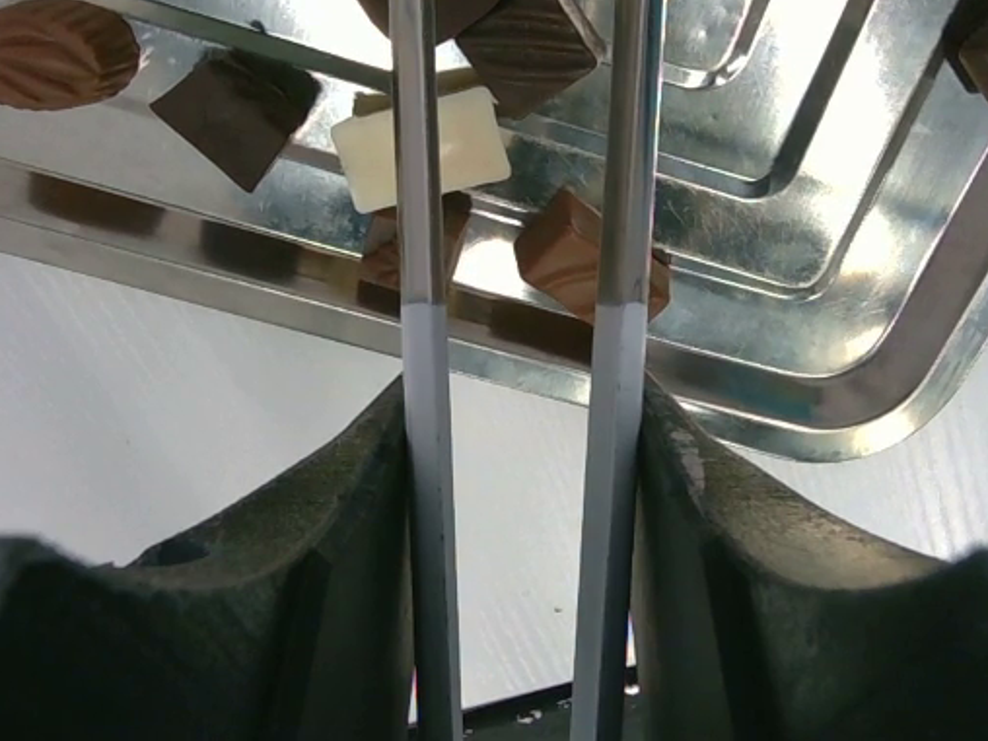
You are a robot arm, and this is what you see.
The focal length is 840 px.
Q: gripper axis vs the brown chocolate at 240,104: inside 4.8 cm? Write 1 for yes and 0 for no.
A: 0
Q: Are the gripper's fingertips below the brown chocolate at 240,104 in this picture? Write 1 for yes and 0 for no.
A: 1
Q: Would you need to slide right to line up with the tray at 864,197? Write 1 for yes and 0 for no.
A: 1
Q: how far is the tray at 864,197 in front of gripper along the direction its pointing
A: 6.6 cm
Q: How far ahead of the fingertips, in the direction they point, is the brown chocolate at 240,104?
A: 5.7 cm
